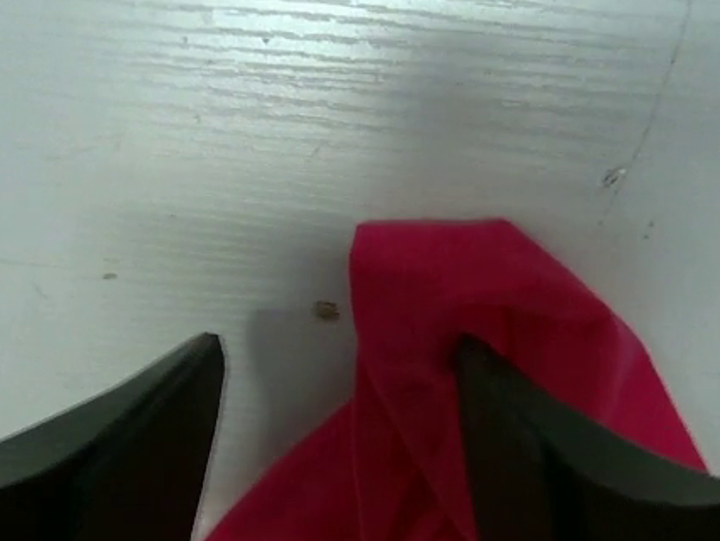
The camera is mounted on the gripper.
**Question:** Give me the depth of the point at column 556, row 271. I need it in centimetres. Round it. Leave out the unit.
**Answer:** 15

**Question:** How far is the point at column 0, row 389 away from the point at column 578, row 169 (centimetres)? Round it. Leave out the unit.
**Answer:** 16

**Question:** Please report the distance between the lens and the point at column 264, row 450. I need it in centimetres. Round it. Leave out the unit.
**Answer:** 18

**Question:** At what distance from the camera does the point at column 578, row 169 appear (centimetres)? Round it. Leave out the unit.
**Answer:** 15

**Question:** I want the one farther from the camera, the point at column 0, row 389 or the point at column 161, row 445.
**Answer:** point at column 0, row 389

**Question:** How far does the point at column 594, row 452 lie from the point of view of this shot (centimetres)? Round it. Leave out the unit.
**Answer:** 8

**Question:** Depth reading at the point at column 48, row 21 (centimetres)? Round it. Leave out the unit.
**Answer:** 15

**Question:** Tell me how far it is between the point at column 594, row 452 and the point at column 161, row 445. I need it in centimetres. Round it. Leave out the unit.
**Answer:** 6

